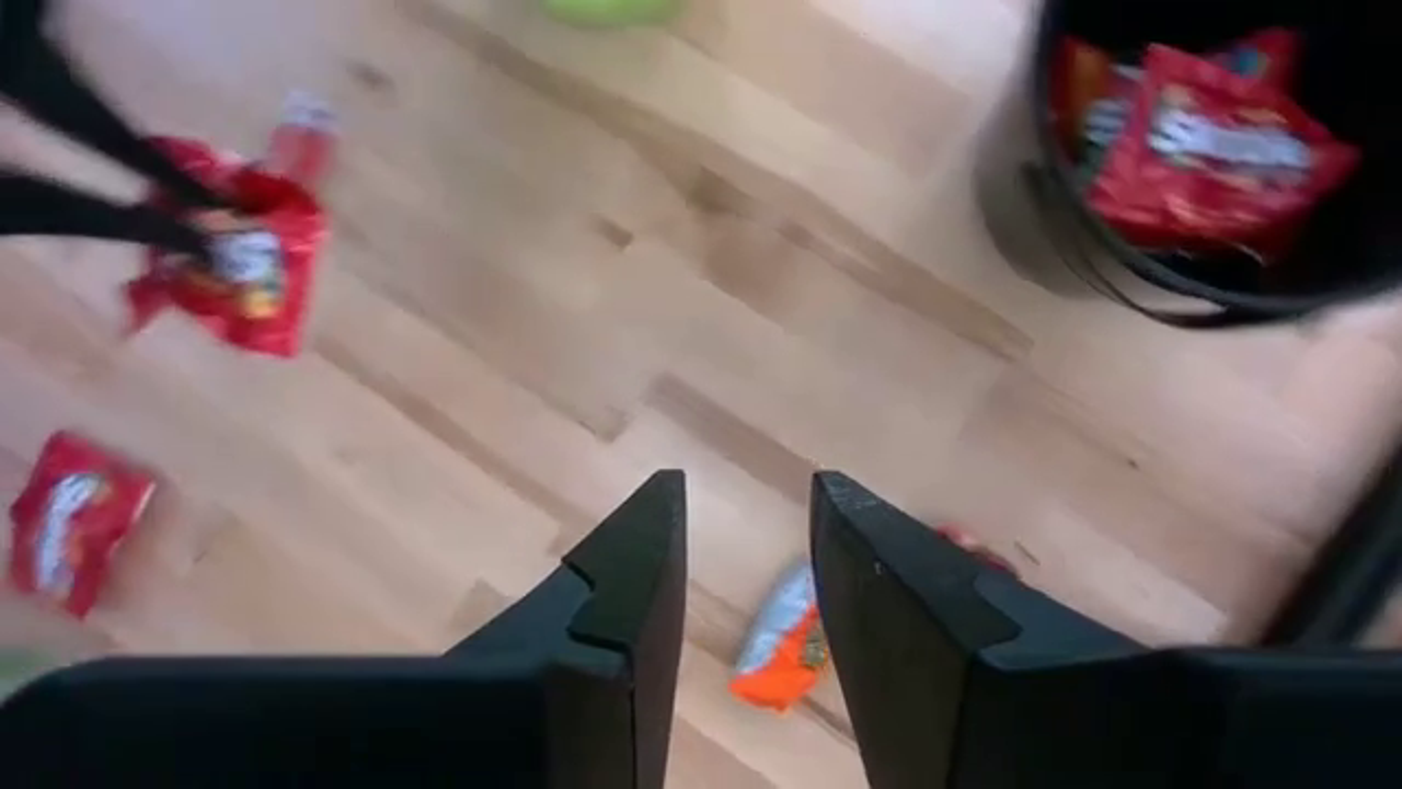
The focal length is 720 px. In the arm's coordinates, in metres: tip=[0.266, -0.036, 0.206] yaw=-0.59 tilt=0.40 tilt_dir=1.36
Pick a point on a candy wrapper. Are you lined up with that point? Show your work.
Candy wrapper: at (1223, 163)
Where the gripper would land: (797, 438)
Offset right in the image ~ 0.153 m
Offset up in the image ~ 0.104 m
Image right, in the arm's axes = (cos(yaw), sin(yaw)) = (cos(-0.59), sin(-0.59)) = (0.831, -0.556)
Image up, in the arm's axes = (-sin(yaw), cos(yaw)) = (0.556, 0.831)
Move = offset right * image right + offset up * image up = 0.153 * (0.831, -0.556) + 0.104 * (0.556, 0.831) = (0.185, 0.001) m
Goal = tip + move = (0.266, -0.036) + (0.185, 0.001) = (0.451, -0.035) m
Distance to move = sqrt(0.185**2 + 0.001**2) = 0.185 m
Lined up (within 0.02 m)? 0.185 >= 0.02, so no
